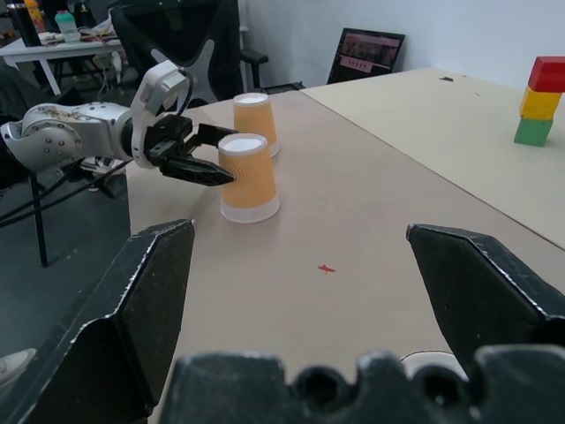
How far away does pixel (474, 250) sit from the point where this was shot (centimeters)? A rough figure will do. Reply in plain English. It's roughly 7 centimeters from the lens.
How far away does pixel (354, 309) sit from the point where this was shot (centimeters)? A rough figure will do. Reply in plain English. It's roughly 29 centimeters from the lens.
How far away does pixel (350, 238) sit from the point where this was shot (centimeters)? A rough figure will do. Reply in plain English. It's roughly 36 centimeters from the lens.
How far away does pixel (532, 111) sit from the point where this was shot (centimeters)? A rough figure will do. Reply in plain English. It's roughly 49 centimeters from the lens.
